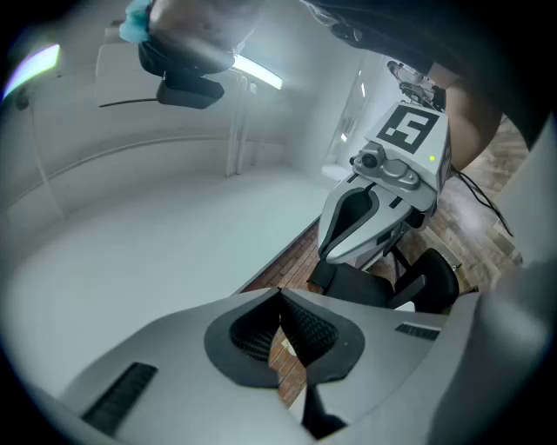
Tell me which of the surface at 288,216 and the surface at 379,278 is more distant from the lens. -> the surface at 288,216
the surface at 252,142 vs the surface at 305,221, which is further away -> the surface at 252,142
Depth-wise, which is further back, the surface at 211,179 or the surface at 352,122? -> the surface at 352,122
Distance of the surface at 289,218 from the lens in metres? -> around 1.41m
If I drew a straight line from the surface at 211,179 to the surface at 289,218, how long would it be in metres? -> around 1.18m
